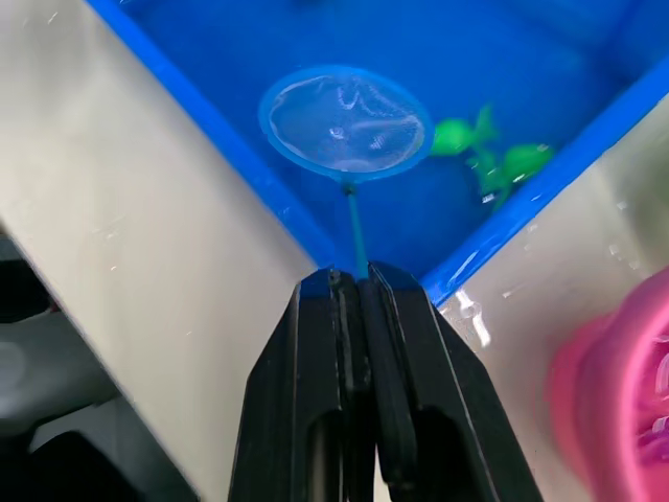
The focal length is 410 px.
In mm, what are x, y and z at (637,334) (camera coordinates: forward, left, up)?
(115, -86, -25)

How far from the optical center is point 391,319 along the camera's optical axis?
0.07 m

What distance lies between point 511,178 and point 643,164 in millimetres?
65

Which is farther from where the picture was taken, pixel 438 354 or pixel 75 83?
pixel 75 83

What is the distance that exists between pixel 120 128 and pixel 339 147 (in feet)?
0.59

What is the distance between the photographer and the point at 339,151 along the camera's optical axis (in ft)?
0.59

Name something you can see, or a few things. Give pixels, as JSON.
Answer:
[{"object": "net", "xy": [345, 118]}]

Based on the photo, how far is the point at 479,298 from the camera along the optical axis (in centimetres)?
19.4

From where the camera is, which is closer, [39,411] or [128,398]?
[128,398]

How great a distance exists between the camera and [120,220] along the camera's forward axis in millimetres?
259

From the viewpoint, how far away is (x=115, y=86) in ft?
0.94

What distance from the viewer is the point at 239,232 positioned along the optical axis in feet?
0.78

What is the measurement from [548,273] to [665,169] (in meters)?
0.08

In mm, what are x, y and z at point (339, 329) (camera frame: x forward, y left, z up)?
(66, -1, -13)

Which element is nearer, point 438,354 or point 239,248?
point 438,354

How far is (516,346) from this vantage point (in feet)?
0.63

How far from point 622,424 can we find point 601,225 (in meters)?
0.12

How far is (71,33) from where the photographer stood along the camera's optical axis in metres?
0.31
